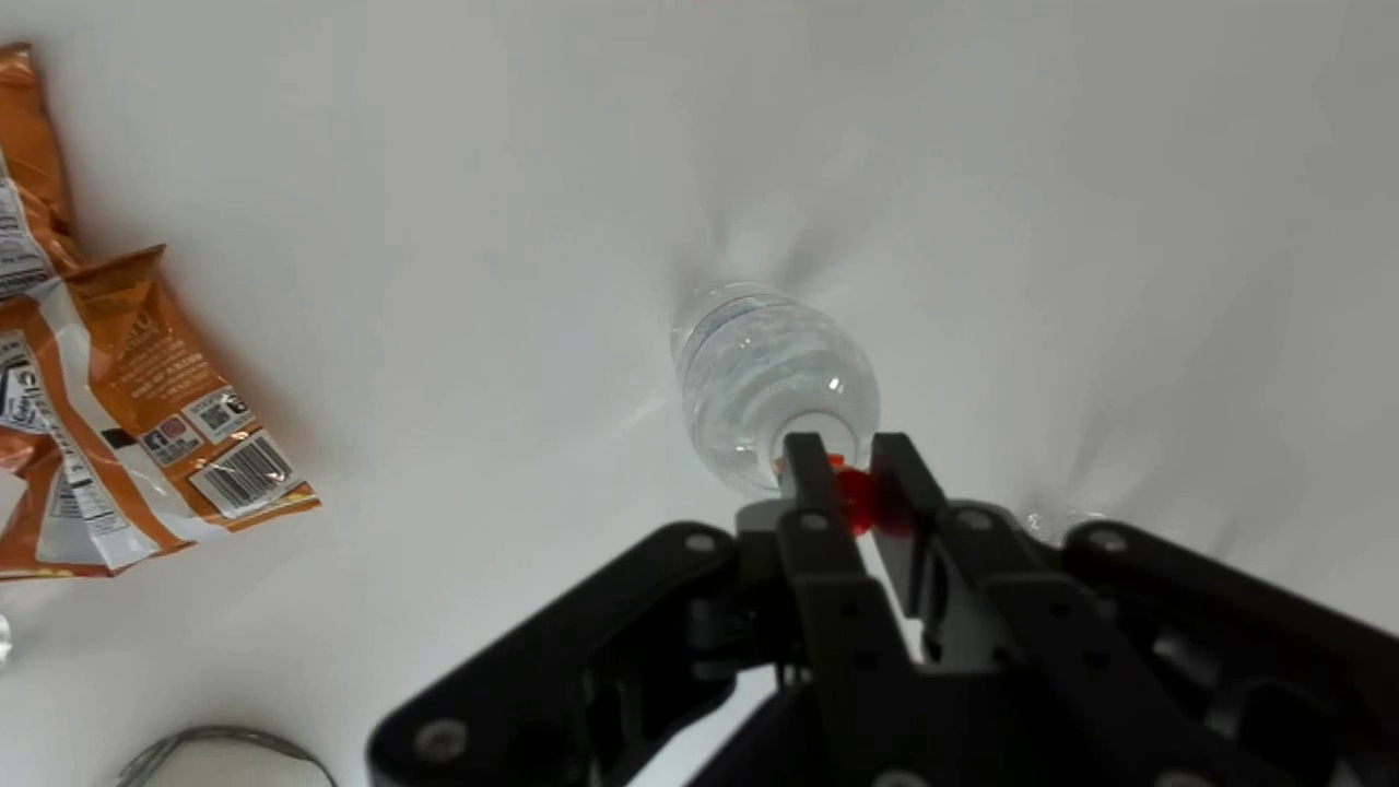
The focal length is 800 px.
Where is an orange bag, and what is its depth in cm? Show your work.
Position in the image: (157, 471)
Endpoints: (73, 276), (163, 552)
Apparent size = sqrt((163 - 73)^2 + (552 - 276)^2) = 290 px
Real size ≈ 12.6 cm
Distance from the camera = focal length * real size / apparent size = 800 * 12.6 / 290 = 34.8 cm
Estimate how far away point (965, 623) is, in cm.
11.3
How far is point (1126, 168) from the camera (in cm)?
39.5
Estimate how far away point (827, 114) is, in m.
0.380
